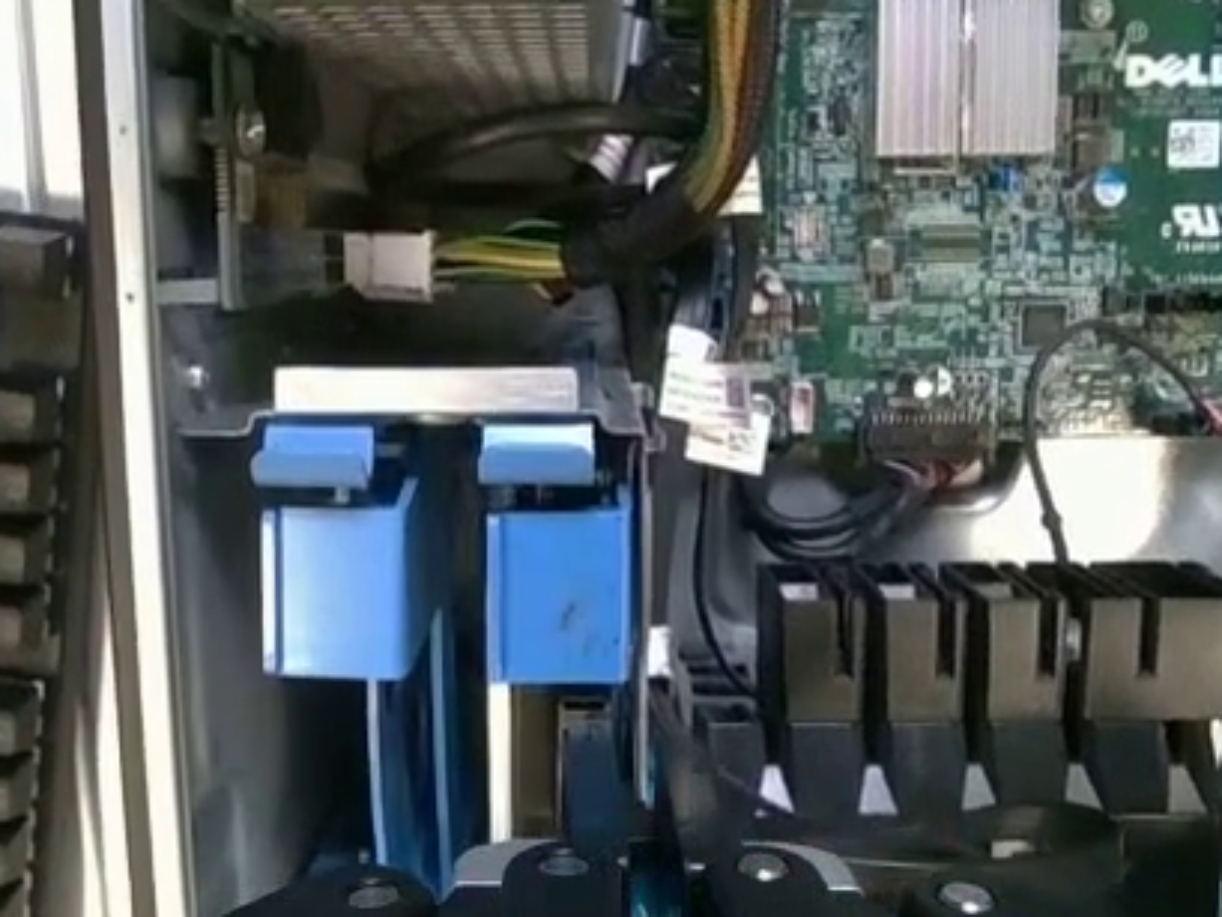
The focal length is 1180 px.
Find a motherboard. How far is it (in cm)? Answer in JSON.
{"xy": [1103, 76], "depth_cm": 29.4}
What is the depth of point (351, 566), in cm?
17.6
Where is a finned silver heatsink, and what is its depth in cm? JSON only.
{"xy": [963, 43], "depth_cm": 28.8}
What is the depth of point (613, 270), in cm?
24.0
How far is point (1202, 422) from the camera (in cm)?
29.2
